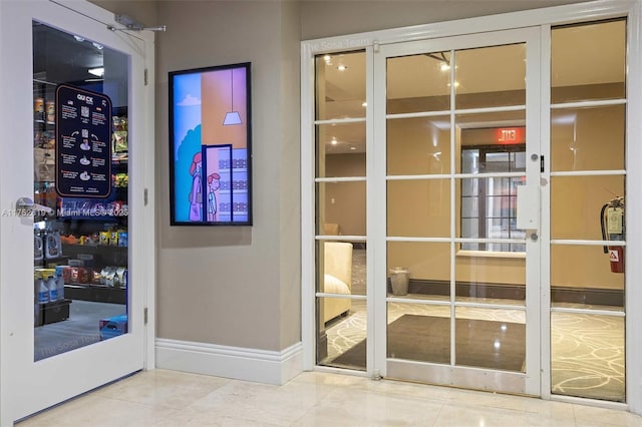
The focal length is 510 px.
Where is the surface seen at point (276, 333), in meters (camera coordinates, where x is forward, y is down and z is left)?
(3.21, 0.75, 0.28)

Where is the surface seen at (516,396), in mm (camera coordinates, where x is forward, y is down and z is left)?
(2957, 1057, -1126)

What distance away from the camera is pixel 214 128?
333cm

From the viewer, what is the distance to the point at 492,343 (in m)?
3.06

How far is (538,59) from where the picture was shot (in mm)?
2895

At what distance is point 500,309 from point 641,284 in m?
0.74

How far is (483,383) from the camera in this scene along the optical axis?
3.05 m

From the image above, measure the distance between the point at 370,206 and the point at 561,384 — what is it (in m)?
1.51

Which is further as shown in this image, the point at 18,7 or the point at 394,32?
the point at 394,32

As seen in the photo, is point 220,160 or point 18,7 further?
point 220,160

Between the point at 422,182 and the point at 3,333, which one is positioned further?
the point at 422,182

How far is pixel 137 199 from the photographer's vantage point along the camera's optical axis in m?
3.35

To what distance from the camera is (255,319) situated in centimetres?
326

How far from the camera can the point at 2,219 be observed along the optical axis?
2475 millimetres

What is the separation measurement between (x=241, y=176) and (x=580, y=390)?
235cm

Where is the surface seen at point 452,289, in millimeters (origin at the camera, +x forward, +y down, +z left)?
(3129, 462, -806)

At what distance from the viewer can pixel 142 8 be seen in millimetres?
3414

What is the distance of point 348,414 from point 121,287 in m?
1.65

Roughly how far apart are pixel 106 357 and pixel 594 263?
2.89m

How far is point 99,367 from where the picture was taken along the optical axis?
10.1 feet

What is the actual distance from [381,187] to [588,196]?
1177 millimetres
